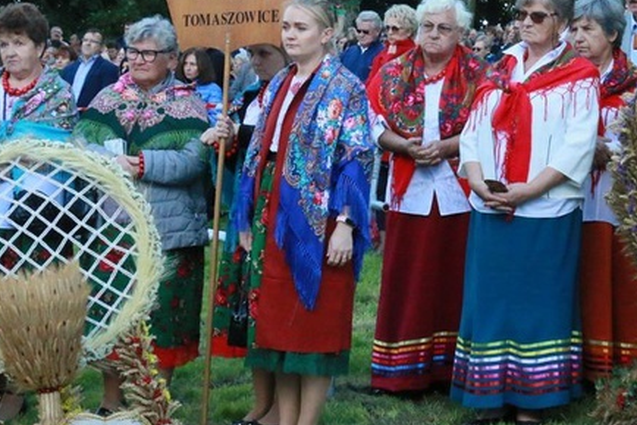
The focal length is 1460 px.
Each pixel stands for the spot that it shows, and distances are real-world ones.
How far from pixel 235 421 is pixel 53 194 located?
177 cm

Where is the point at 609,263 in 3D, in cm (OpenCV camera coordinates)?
(139, 25, 692)

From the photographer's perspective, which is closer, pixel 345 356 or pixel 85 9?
pixel 345 356

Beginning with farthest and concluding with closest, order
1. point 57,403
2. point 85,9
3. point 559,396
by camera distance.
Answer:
1. point 85,9
2. point 559,396
3. point 57,403

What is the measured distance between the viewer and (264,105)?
640 cm

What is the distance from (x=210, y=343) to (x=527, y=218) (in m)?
1.52

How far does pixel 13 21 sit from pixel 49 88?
1.07ft

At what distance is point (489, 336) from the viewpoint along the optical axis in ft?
21.6

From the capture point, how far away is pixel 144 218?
5.59 m

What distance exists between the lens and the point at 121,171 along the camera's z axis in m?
5.59

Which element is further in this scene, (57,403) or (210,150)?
(210,150)

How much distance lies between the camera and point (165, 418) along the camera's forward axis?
5.85m

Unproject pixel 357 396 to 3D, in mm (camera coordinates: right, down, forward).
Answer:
(199, 935, 7459)

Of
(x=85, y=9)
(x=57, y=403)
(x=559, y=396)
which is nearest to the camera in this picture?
(x=57, y=403)

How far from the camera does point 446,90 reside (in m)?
7.13

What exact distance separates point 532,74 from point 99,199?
2029mm

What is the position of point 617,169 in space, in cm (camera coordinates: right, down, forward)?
(127, -18, 615)

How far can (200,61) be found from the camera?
29.4 feet

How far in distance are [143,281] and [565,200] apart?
79.5 inches

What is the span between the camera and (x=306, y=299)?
610 centimetres

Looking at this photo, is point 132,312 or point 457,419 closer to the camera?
point 132,312

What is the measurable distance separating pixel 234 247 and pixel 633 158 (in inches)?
71.8

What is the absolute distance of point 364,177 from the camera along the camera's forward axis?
6153mm
